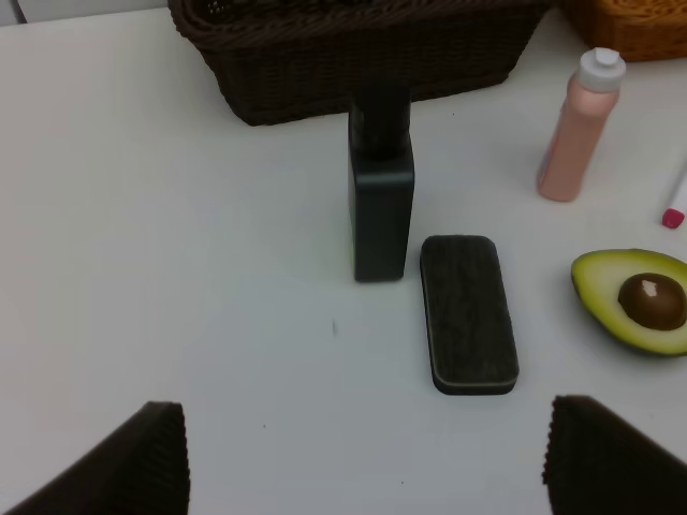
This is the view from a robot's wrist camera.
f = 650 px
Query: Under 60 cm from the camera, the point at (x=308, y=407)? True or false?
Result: True
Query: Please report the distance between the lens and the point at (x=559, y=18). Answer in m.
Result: 0.651
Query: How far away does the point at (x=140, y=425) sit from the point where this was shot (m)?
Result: 0.107
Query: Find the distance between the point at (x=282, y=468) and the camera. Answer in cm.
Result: 35.8
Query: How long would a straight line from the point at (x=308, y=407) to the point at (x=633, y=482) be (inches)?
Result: 11.9
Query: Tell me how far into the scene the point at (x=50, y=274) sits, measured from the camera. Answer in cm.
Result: 44.2
